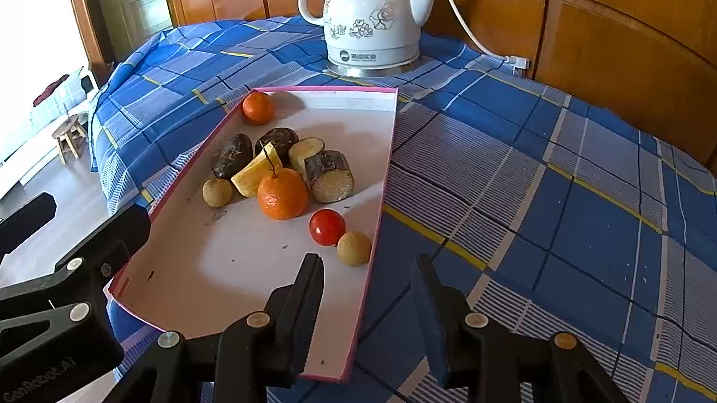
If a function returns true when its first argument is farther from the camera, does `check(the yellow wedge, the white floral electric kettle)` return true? No
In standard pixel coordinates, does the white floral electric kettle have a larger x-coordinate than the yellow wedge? Yes
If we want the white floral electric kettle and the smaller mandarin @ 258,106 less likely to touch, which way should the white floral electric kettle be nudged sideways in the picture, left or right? Right
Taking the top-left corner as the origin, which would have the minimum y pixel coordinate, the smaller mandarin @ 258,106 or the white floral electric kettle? The white floral electric kettle
